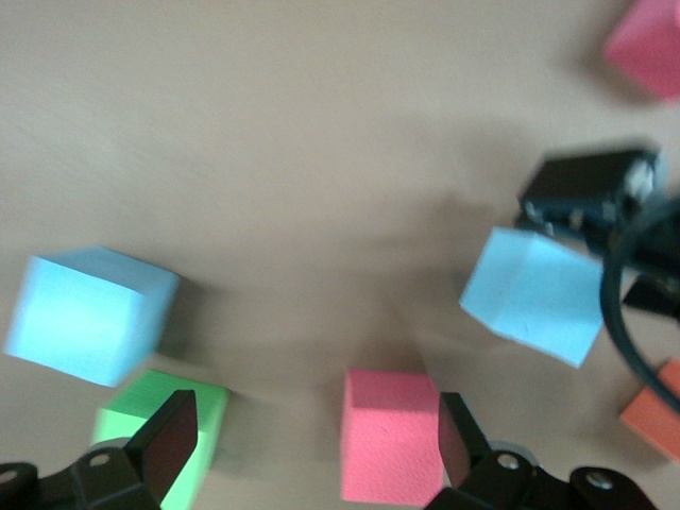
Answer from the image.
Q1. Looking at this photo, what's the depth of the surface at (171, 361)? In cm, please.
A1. Maybe 29.6 cm.

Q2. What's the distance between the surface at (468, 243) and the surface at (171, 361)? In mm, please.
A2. ~228 mm

